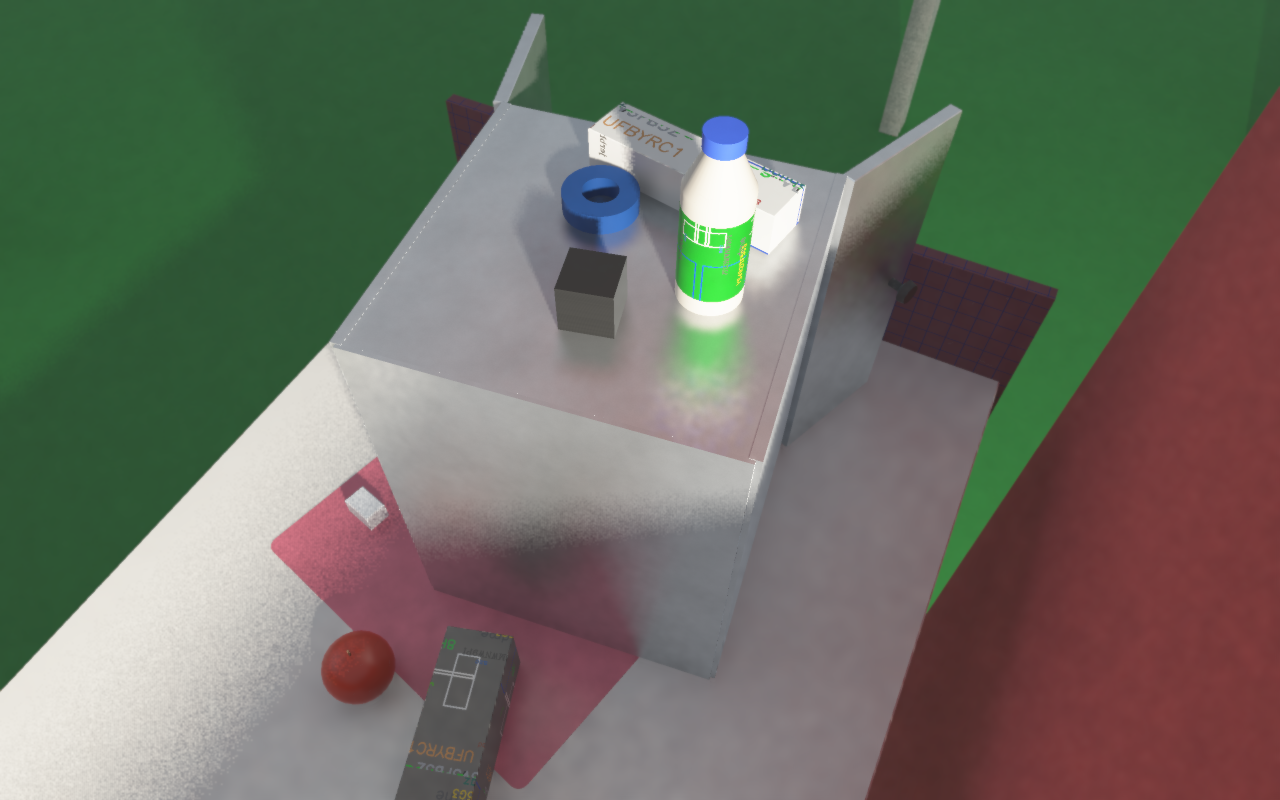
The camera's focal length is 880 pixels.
Input: How far into the scene is the block @ (367, 508), counting from the camera?
[A] 102.4 centimeters
[B] 614.4 centimeters
[C] 186.0 centimeters
[D] 338.1 centimeters
Output: A
Input: quick q: point (357, 503) farther from cam than the bottle @ (716, 221)?
[A] No
[B] Yes
Output: B
Input: Report the depth difference of point (906, 218) with respect to point (691, 307).
[A] 12.6 centimeters
[B] 23.6 centimeters
Output: B
Input: Which one is less deep in the scene, point (601, 599) or point (492, 91)?
[A] point (492, 91)
[B] point (601, 599)
Output: B
Input: At what distance from the camera does point (670, 9) appear?
[A] 207.4 centimeters
[B] 333.4 centimeters
Output: B
Input: Camera-to-point (322, 672) range?
[A] 151.0 centimeters
[B] 88.3 centimeters
Output: B
